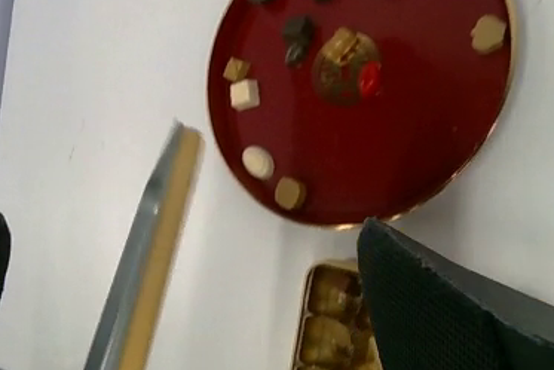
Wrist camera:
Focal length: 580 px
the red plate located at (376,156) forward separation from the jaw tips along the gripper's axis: 25.1 cm
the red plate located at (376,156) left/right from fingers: right 16.6 cm
